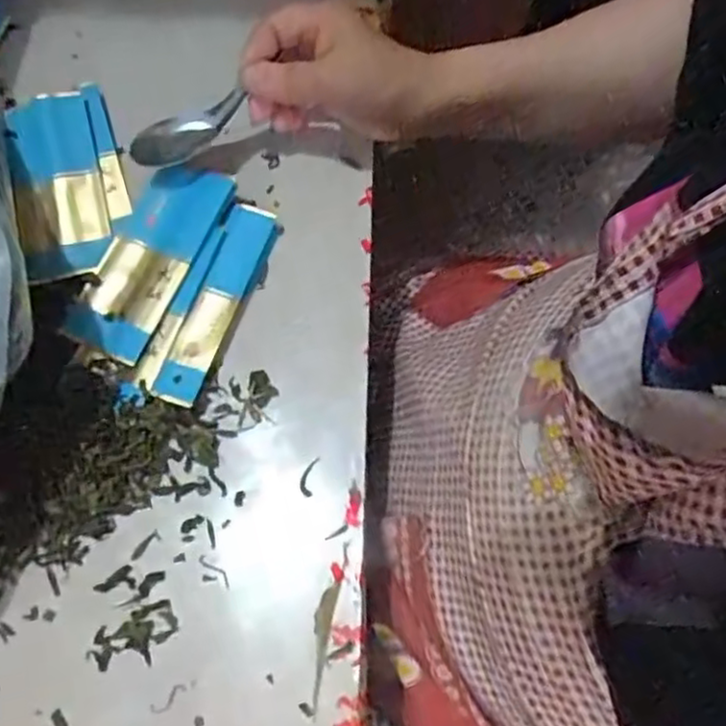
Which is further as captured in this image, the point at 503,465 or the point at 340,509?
the point at 340,509

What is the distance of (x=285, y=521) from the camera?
366mm

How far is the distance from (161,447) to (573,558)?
22.1cm

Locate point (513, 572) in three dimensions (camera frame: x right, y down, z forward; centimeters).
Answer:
(6.8, 9.5, 31.6)

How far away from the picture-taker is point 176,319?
39.8 centimetres

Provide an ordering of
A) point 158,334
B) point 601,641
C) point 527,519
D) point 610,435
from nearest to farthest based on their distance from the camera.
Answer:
point 610,435, point 601,641, point 527,519, point 158,334

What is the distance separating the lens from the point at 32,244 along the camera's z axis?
16.55 inches

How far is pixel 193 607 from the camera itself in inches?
13.97

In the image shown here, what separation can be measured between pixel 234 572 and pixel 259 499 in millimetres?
38

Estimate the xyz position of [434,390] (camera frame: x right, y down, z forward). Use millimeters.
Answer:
(42, 16, 409)

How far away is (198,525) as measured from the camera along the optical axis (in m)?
0.37

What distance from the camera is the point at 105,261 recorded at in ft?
1.37

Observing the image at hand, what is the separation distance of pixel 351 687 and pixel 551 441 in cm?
15.5

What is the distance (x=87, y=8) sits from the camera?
606 mm

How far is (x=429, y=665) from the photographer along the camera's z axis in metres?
0.41

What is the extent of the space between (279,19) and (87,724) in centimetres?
38.5

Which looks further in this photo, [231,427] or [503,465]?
[231,427]

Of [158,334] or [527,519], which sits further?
[158,334]

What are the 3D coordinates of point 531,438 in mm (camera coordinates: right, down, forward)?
(77, 34, 316)

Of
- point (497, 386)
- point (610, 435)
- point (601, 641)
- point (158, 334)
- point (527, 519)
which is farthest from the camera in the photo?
point (158, 334)

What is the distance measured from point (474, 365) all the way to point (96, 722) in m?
0.26

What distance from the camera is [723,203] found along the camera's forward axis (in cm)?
24.0

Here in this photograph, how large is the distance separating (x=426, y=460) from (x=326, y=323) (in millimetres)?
100
